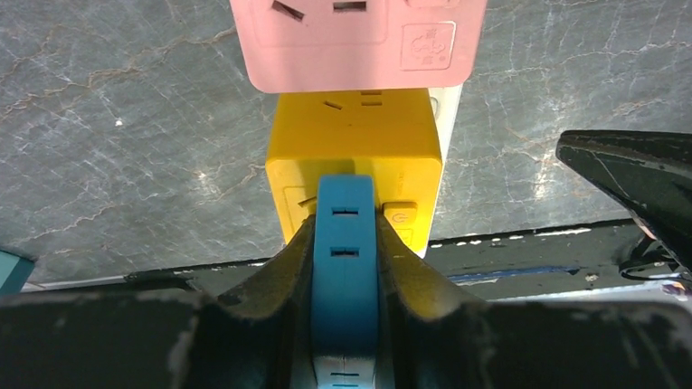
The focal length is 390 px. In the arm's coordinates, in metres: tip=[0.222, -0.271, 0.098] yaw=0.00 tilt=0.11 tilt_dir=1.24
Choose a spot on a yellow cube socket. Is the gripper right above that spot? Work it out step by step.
Yellow cube socket: pixel (354, 131)
Where the gripper would land: (340, 90)
Gap right in the image ~ 0.004 m
Gap up in the image ~ 0.037 m (as if seen from straight overhead; perspective puts the point's pixel below the landing spot)
Image right, in the arm's axes = (cos(yaw), sin(yaw)) = (cos(0.00), sin(0.00)) = (1.000, 0.000)
Image up, in the arm's axes = (-sin(yaw), cos(yaw)) = (0.000, 1.000)
Move = gap right * image right + gap up * image up = 0.004 * (1.000, 0.000) + 0.037 * (0.000, 1.000) = (0.004, 0.037) m
New position = tip + move = (0.222, -0.271) + (0.004, 0.037) = (0.226, -0.234) m
Length of the move = sqrt(0.004**2 + 0.037**2) = 0.037 m
Lined up (within 0.02 m)? 0.037 >= 0.02, so no
